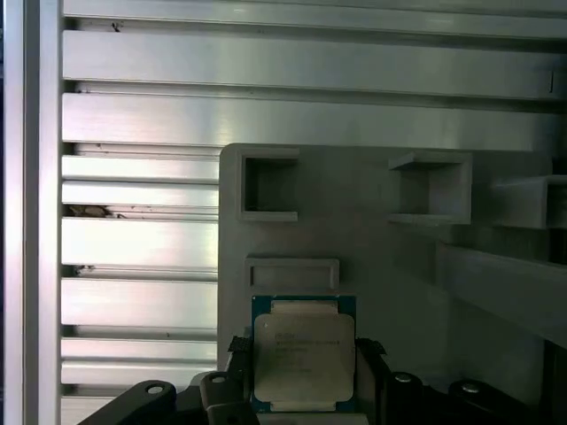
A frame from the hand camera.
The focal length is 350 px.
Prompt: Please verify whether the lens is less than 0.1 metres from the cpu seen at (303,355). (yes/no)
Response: no

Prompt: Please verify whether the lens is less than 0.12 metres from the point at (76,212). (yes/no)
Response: no

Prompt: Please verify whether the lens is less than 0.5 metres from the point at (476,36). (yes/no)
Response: yes

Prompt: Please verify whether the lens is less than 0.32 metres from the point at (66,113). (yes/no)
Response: yes

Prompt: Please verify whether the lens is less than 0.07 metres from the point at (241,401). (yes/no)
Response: no

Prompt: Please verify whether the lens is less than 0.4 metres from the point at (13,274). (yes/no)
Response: yes

